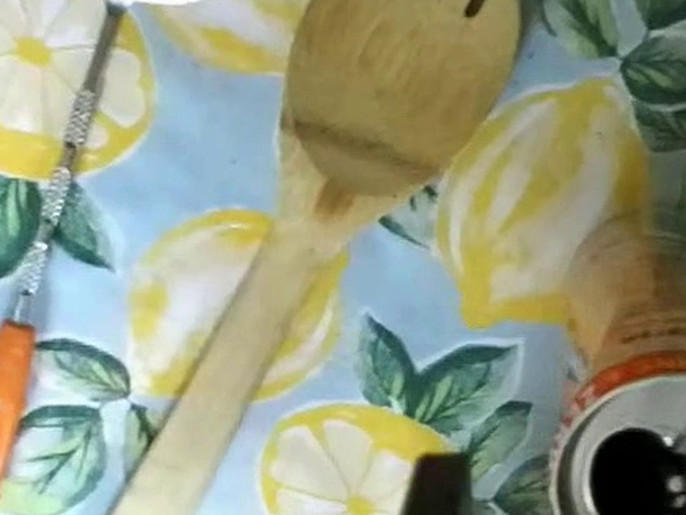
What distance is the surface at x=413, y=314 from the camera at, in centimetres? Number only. 39.7
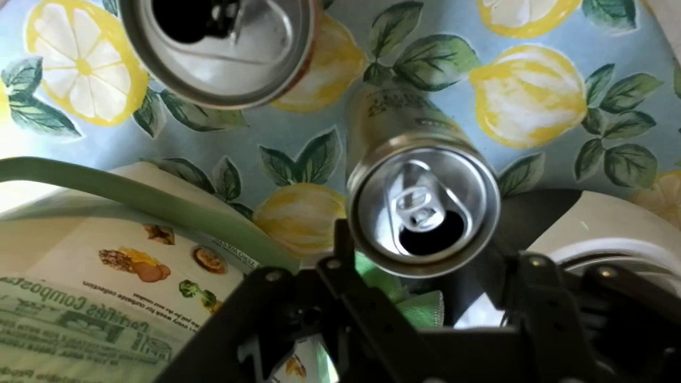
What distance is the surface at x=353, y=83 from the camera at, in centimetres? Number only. 26.6
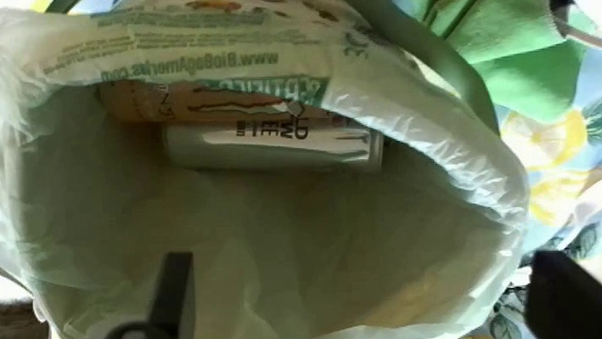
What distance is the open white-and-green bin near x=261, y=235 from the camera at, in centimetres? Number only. 41.6
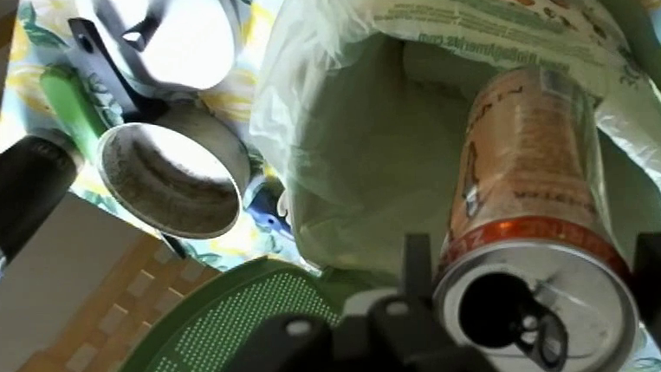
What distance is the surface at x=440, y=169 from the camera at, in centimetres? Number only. 47.3
